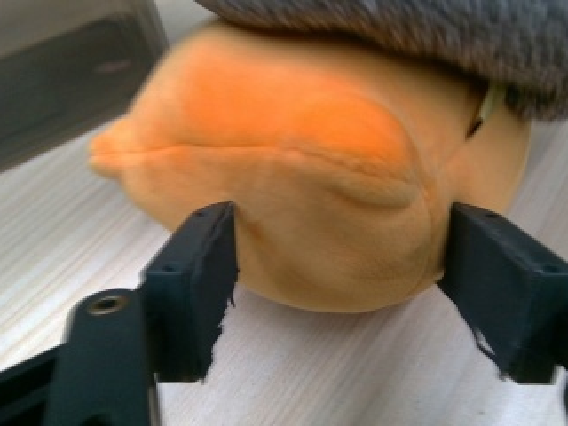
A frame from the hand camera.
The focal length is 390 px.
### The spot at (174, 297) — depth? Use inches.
roughly 2.7 in

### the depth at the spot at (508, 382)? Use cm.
roughly 13.3 cm

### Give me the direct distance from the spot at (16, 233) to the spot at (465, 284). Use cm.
roughly 21.6 cm

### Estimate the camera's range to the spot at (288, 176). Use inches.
roughly 3.6 in

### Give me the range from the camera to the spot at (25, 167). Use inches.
roughly 9.2 in

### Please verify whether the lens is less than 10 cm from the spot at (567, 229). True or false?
false

